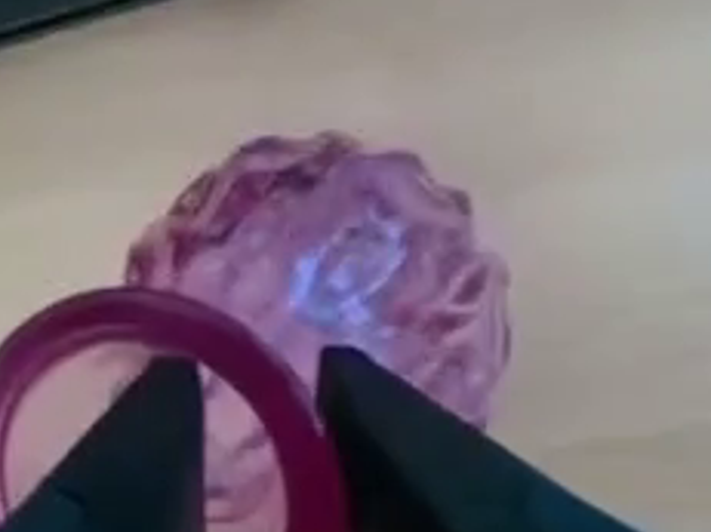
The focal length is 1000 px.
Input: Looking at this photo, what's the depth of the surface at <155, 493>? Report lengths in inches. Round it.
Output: 3 inches.
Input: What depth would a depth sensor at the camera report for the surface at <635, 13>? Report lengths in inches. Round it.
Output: 7 inches.
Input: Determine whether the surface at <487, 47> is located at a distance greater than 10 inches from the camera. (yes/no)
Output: No.
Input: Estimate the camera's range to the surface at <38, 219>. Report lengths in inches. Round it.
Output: 8 inches.
